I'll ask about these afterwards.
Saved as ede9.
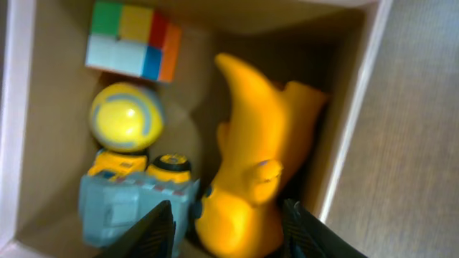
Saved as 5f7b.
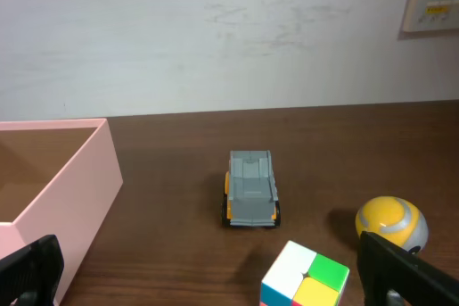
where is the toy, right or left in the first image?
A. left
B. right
A
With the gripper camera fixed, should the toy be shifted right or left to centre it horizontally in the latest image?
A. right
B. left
B
